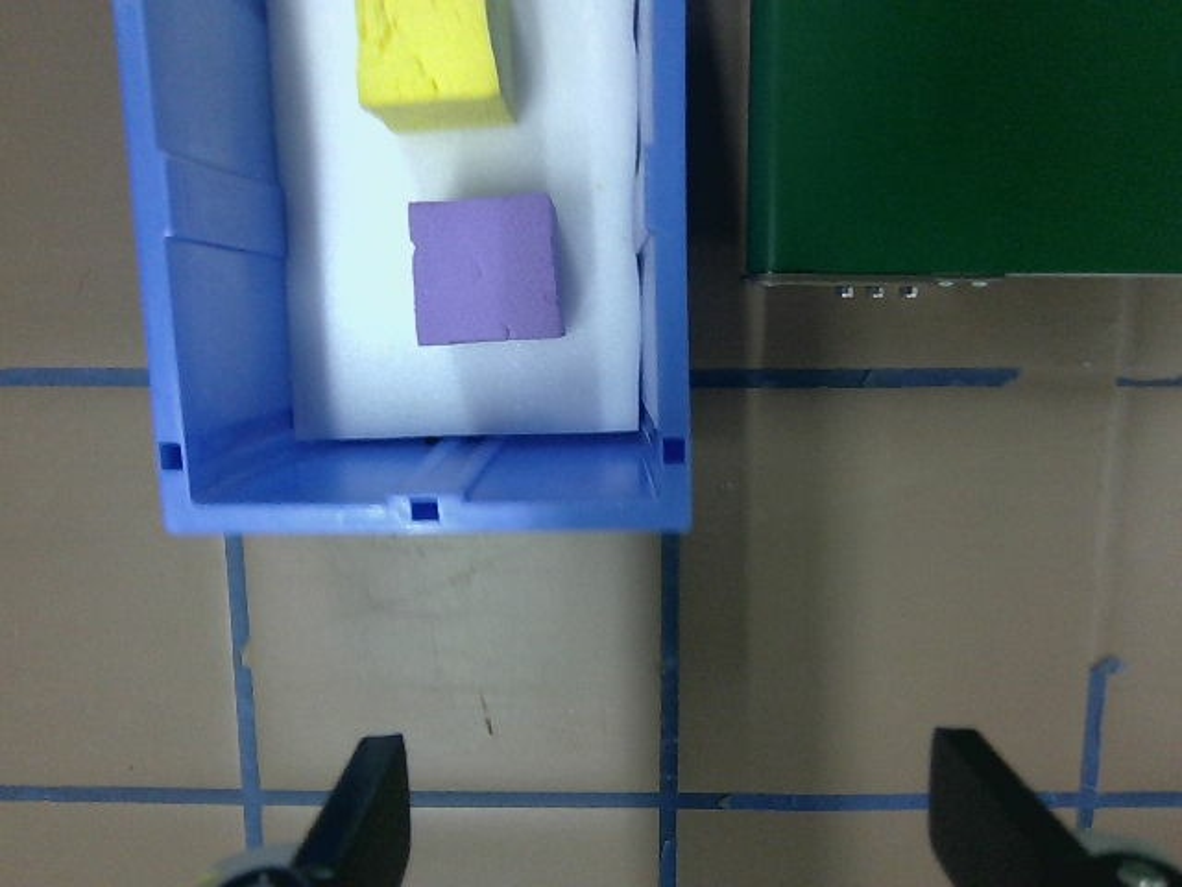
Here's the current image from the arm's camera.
estimated width of the purple block near (x=486, y=263) = 62 mm
